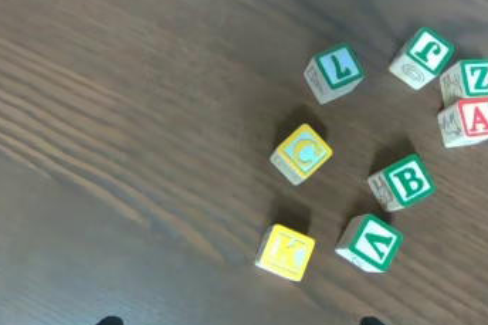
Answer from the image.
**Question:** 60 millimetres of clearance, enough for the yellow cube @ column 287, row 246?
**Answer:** yes

